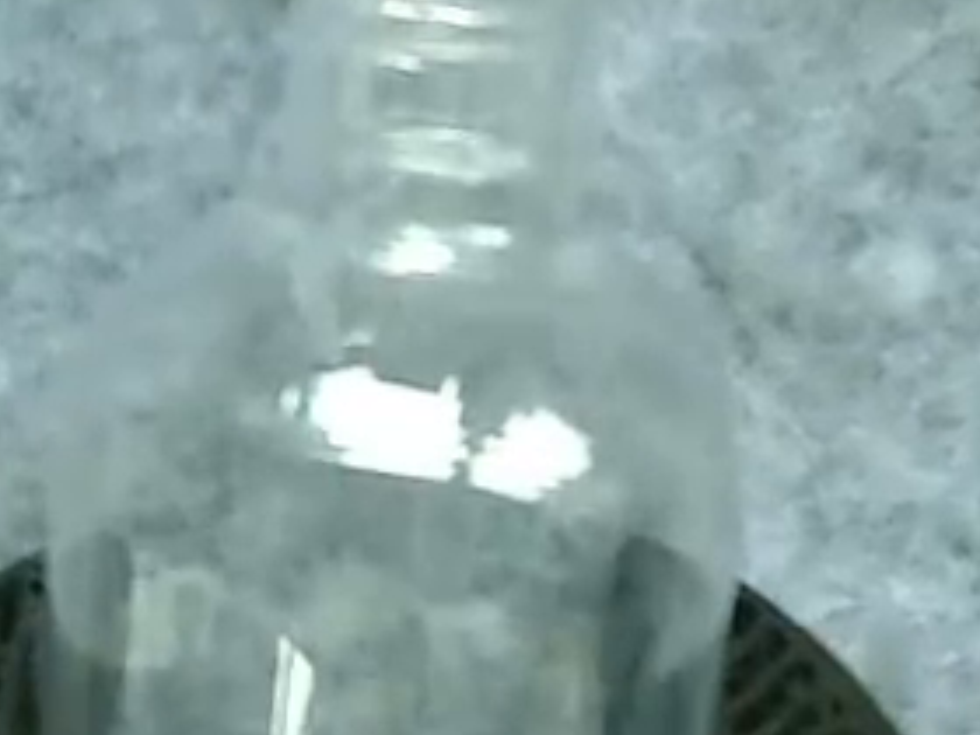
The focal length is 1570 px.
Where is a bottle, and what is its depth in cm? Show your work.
Location: (393, 519)
Opposite edges: (49, 523), (738, 555)
Size in pixels = √((738 - 49)² + (555 - 523)²) = 690 px
True size ≈ 4.9 cm
Depth = focal length × true size / size in pixels = 1570 × 4.9 / 690 = 11.1 cm
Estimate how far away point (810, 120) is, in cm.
11.3
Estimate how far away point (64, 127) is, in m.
0.115
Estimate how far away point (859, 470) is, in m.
0.117
